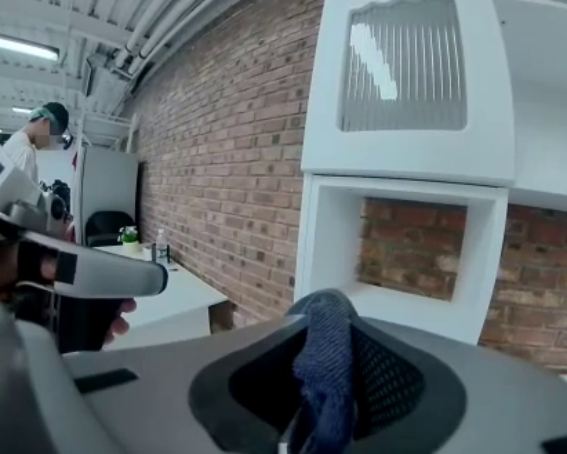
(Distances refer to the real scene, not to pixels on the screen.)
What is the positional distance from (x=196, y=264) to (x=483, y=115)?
1344 mm

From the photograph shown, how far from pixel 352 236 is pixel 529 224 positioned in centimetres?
46.2

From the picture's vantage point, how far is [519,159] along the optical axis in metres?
0.138

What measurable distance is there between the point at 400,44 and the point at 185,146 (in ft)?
4.453

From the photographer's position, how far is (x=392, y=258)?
0.530m

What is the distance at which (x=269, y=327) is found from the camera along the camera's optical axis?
0.317ft

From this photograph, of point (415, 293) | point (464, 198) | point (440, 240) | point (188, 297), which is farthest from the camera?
point (188, 297)

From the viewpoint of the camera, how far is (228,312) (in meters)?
1.054

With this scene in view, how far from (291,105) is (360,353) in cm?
83.0

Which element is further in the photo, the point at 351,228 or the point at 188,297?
the point at 188,297

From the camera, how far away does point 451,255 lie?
0.424 metres

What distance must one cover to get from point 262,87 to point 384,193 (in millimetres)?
785

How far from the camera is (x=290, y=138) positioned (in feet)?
2.419

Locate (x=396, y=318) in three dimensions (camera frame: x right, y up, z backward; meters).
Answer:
(0.204, -0.177, -0.337)

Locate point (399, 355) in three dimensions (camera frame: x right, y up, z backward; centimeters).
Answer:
(3.9, -4.8, -6.1)

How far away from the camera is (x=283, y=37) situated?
75.2 cm

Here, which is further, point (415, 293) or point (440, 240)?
point (415, 293)

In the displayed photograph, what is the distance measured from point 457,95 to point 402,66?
92 mm

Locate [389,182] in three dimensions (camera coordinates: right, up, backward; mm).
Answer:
(141, 60, -251)

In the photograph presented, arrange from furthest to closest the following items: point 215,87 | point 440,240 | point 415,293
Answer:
1. point 215,87
2. point 415,293
3. point 440,240

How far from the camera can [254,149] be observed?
0.861 m

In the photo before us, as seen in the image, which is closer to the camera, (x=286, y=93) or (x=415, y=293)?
(x=415, y=293)

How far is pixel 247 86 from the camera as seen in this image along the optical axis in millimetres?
894
